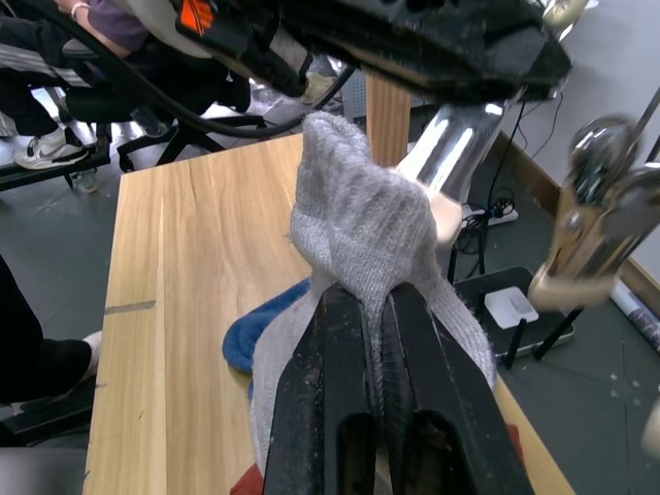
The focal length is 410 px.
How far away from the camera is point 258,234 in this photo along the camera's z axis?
15.89 inches

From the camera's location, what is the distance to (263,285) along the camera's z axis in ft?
1.177

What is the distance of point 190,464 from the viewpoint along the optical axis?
260 mm

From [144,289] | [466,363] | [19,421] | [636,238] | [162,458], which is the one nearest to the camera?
[466,363]

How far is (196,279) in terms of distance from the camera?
1.206ft

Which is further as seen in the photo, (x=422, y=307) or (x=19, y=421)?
(x=19, y=421)

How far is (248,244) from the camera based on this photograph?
1.293ft

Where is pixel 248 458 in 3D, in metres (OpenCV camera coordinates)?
(-0.053, 0.137, 0.260)

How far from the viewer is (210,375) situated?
0.987 ft

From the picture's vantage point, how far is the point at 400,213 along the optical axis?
7.8 centimetres

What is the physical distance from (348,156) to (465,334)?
1.96 inches

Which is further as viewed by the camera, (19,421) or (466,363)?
(19,421)

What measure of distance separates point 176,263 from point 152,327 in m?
0.071

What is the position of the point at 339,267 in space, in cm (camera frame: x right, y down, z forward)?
(0.2, 0.4, 8.2)

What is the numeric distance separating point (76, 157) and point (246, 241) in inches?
50.39

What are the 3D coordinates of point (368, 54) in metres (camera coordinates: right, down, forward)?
(0.010, -0.049, 0.103)

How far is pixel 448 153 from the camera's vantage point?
3.91 inches

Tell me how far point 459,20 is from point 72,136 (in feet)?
5.261

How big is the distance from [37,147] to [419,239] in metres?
1.647

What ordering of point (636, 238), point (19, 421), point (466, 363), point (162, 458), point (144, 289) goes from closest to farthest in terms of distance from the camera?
point (466, 363) < point (636, 238) < point (162, 458) < point (144, 289) < point (19, 421)

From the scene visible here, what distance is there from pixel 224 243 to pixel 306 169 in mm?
320

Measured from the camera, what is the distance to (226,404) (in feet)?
0.936
